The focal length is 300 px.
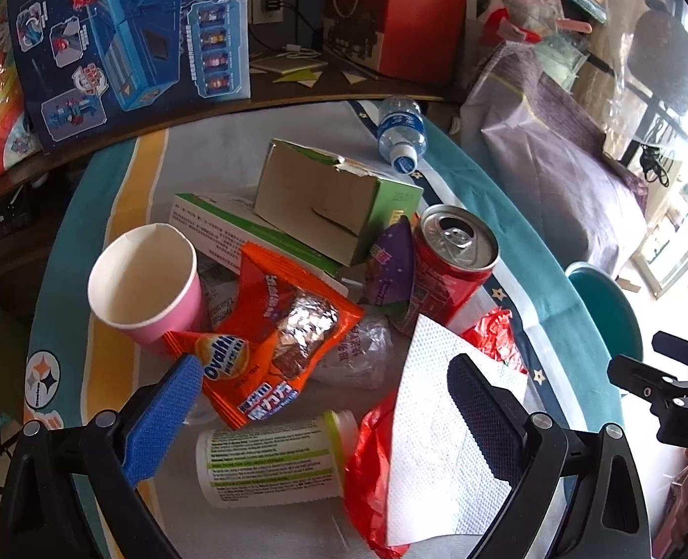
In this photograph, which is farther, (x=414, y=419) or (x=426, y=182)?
(x=426, y=182)

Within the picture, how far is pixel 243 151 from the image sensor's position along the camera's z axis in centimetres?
35.8

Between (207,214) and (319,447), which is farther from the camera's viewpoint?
(207,214)

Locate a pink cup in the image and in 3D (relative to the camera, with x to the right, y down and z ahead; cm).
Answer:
[150,283], at (-13.2, 0.3, 17.7)

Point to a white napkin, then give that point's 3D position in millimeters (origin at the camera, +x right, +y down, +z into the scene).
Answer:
(440, 451), at (61, 106, 159)

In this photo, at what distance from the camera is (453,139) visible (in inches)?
24.09

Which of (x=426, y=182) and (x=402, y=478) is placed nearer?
(x=402, y=478)

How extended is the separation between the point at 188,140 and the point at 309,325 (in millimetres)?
377

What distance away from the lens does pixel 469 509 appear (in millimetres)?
152

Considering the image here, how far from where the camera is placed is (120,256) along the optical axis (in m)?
0.156

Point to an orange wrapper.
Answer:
[278, 342]

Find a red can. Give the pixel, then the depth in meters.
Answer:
(450,259), 0.162 meters

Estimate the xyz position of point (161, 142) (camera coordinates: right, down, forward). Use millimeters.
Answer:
(-274, -208, 364)

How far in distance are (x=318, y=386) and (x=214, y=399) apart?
0.259 feet

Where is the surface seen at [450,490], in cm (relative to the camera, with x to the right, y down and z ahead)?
(7.2, 13.7, 15.3)

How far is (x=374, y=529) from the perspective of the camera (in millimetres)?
99

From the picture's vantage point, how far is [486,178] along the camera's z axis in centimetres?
38.4

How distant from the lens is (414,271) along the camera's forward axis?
176 mm

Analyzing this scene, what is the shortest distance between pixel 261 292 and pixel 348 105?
1.409ft

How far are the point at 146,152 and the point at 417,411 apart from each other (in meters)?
0.466

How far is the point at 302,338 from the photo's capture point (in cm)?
15.2
